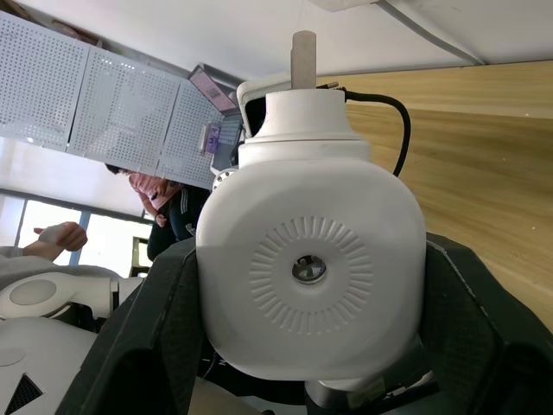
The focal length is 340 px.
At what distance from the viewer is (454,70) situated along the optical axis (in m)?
0.404

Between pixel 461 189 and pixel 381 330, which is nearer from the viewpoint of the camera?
pixel 381 330

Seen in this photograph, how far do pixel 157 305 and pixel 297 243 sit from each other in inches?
1.32

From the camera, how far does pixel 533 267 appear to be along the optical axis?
27.5cm

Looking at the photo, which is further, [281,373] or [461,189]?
[461,189]

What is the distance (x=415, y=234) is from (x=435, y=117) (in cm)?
38.5

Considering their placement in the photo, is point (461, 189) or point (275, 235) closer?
point (275, 235)

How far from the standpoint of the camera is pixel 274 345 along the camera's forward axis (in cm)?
8.5

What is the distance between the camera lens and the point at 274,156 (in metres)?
0.084

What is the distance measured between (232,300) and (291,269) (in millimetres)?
16

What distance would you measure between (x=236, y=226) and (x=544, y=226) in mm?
306

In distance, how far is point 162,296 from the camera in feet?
0.220

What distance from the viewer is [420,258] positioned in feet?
0.265

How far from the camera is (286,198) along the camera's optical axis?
0.078 metres

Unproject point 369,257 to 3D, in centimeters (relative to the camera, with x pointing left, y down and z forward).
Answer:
(-2.2, 1.3, 8.0)

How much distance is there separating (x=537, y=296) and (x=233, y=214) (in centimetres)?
29.9

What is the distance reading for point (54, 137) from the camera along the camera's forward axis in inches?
56.28

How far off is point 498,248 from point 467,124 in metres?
0.143

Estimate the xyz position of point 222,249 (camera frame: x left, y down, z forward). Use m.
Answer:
(0.013, 0.011, 0.079)

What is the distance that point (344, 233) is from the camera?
7.9 centimetres

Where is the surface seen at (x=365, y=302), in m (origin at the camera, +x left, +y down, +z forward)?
(-0.021, 0.024, 0.082)
